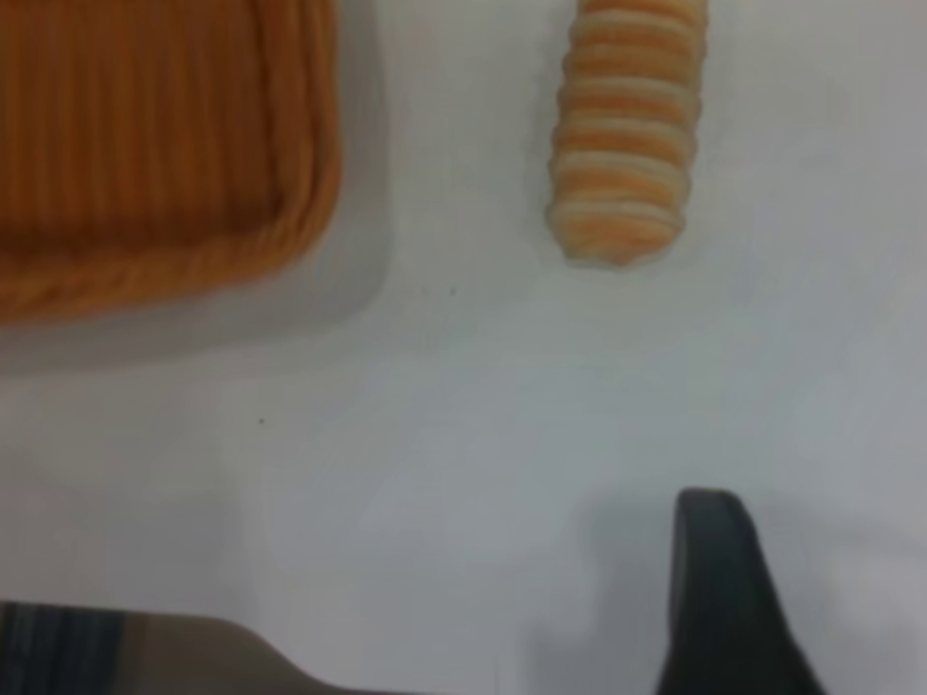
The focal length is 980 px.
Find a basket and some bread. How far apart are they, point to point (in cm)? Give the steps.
Basket: at (170, 139), depth ≈ 45.6 cm
Bread: at (629, 97), depth ≈ 42.3 cm
Gap across the image ≈ 20.9 cm
Depth gap = 45.6 − 42.3 = 3.3 cm
Total distance = √(gap across the image² + depth gap²) = √(20.9² + 3.3²) = 21.2 cm
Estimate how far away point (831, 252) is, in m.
0.451
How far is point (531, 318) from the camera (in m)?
0.446
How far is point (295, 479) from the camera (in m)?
0.433
